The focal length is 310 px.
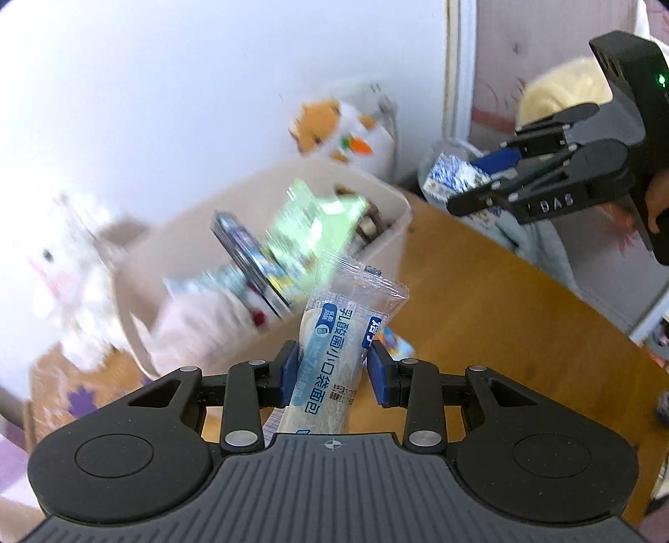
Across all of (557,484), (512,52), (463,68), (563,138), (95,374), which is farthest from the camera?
(463,68)

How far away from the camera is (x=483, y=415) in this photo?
0.219 ft

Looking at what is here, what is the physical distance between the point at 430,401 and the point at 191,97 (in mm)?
442

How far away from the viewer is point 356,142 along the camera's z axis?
0.45m

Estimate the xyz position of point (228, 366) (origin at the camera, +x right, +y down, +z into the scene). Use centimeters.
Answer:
(-7.9, 6.8, 21.8)

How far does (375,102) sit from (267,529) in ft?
2.13

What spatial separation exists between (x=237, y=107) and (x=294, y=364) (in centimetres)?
41.3

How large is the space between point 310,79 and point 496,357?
0.49 m

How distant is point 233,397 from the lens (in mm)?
79

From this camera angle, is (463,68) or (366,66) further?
(463,68)

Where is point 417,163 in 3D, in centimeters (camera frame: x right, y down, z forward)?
(21.2, -28.7, 74.8)

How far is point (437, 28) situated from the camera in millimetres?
530

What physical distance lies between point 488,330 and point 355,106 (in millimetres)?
450

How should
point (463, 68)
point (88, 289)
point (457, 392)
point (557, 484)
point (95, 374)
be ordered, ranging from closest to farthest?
1. point (557, 484)
2. point (457, 392)
3. point (88, 289)
4. point (95, 374)
5. point (463, 68)

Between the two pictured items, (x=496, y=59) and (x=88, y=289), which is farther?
(x=496, y=59)

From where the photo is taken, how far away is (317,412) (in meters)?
0.13

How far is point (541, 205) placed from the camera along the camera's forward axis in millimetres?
144

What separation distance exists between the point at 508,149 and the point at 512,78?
547 millimetres

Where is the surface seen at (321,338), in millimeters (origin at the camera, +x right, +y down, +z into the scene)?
(-6, 27, 135)

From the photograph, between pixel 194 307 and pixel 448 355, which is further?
pixel 448 355

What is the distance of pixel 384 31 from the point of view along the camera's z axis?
1.518ft

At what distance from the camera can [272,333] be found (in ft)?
0.75

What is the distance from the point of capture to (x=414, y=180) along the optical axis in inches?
25.92
